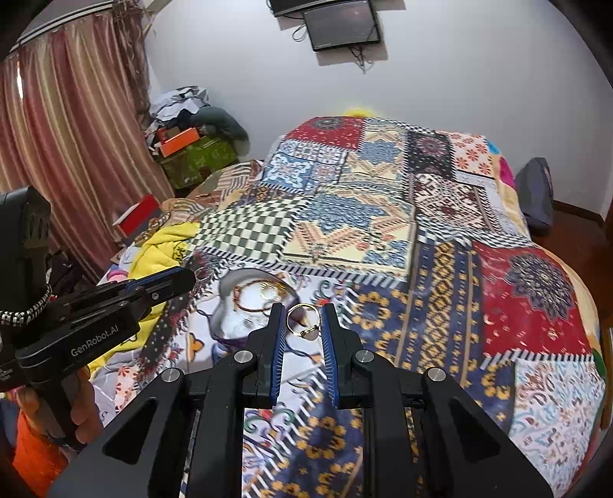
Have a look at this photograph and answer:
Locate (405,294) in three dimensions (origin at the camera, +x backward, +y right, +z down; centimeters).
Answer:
(-23.7, 11.6, 4.5)

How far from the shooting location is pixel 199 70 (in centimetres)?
131.5

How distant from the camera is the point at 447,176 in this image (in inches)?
20.08

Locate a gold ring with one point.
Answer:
(302,320)

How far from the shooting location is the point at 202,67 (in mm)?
1291

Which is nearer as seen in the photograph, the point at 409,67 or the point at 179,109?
the point at 409,67

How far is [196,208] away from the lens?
37.20 inches

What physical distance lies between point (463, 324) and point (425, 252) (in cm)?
9.5

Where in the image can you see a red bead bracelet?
[251,302]

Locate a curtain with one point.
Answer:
(57, 153)

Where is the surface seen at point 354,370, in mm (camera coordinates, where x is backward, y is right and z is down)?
(-76, 20, 42)

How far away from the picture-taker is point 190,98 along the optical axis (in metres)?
1.28

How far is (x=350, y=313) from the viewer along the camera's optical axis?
0.25 m

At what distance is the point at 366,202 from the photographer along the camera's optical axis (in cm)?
39.0

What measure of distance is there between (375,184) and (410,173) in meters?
0.11

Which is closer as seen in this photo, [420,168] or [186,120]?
[420,168]

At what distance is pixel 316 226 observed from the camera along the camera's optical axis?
332mm

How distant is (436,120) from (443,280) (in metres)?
1.33

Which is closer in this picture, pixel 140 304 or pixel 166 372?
pixel 166 372

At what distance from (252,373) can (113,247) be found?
1924 mm
